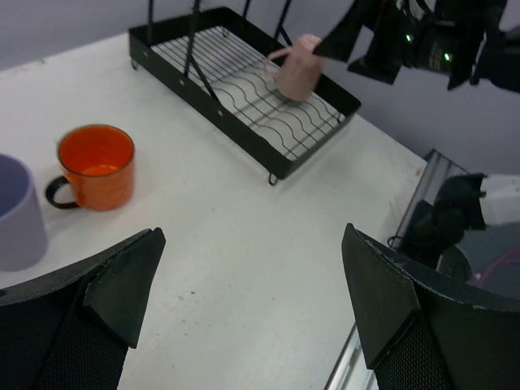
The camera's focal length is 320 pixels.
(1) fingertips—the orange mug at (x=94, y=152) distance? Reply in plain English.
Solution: The orange mug at (x=94, y=152) is 0.380 m away.
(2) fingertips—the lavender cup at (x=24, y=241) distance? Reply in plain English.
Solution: The lavender cup is 0.300 m away.
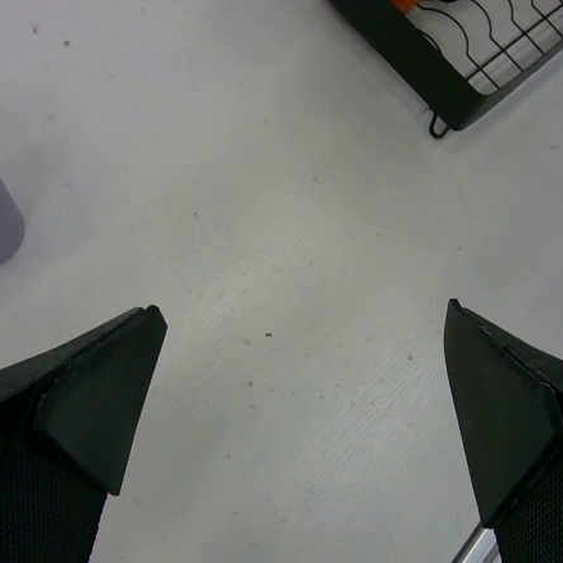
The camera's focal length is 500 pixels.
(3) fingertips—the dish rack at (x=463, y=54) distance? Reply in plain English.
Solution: The dish rack is 0.420 m away.
